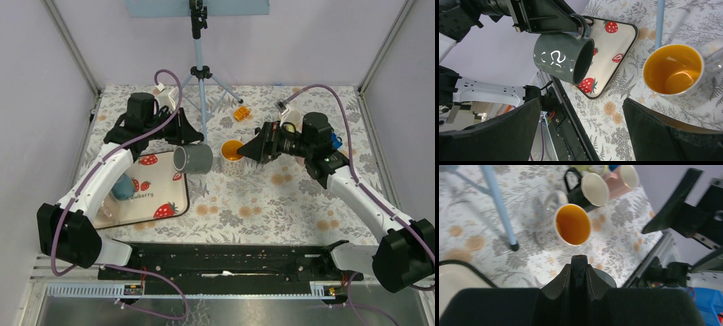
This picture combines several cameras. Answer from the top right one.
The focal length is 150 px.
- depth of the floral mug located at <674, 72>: 307mm
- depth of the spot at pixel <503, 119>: 87mm
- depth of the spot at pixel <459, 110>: 818mm
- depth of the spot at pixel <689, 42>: 323mm
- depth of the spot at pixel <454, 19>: 249mm
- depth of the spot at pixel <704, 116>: 270mm
